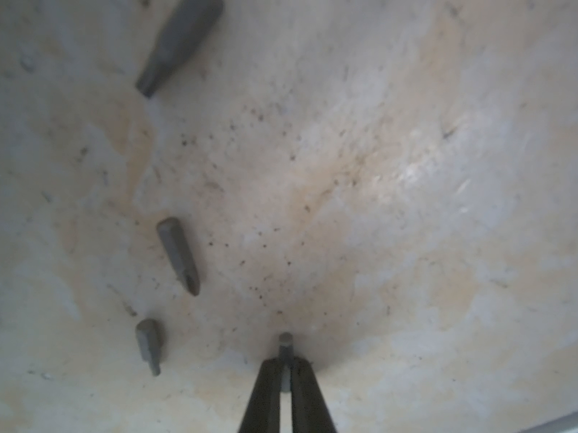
As for point [514, 38] and point [556, 319], the farther away is point [556, 319].
The desktop @ [410, 224] sits 67 mm from the camera.
Point [194, 410] is at a depth of 103 mm.
Point [409, 274] lies at roughly 73 mm from the camera.
In this image, the depth of point [156, 225] is roughly 67 mm.
The z-distance from the camera to point [123, 302] is 78 mm.
